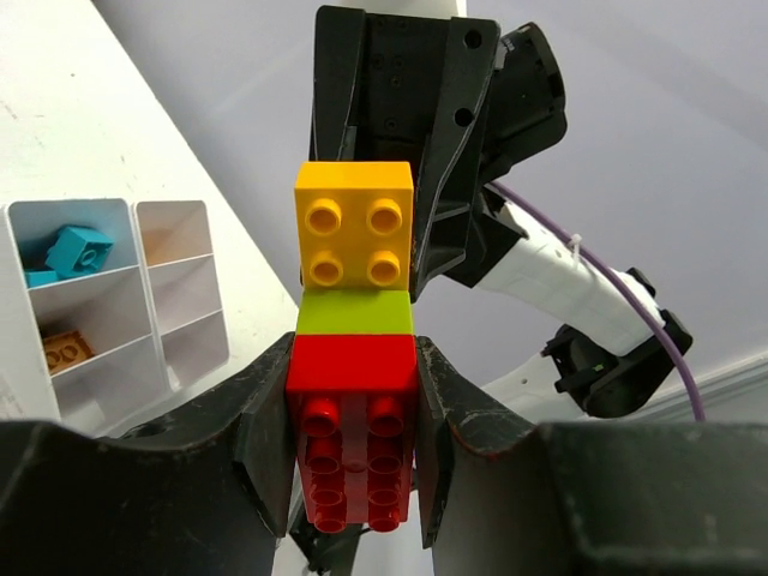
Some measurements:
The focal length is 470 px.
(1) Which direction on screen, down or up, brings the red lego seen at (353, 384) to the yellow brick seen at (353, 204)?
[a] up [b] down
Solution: a
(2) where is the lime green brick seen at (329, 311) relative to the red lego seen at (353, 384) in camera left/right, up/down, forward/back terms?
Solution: left 8 mm, up 17 mm, forward 20 mm
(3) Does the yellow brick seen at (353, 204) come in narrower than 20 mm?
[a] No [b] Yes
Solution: a
